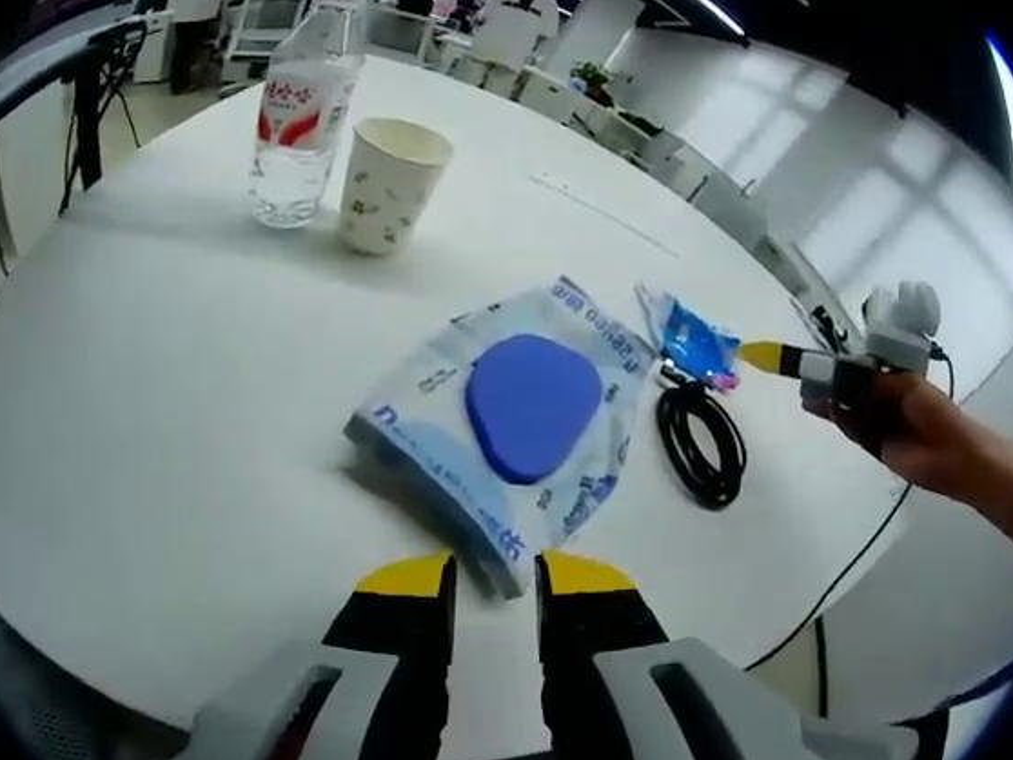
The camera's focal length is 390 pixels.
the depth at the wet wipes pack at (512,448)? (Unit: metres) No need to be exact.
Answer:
0.20 m.
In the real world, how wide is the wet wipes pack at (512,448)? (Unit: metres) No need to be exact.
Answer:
0.13 m.
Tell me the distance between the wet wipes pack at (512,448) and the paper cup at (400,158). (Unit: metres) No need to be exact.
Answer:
0.17 m.
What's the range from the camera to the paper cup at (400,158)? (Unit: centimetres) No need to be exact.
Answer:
18 cm.
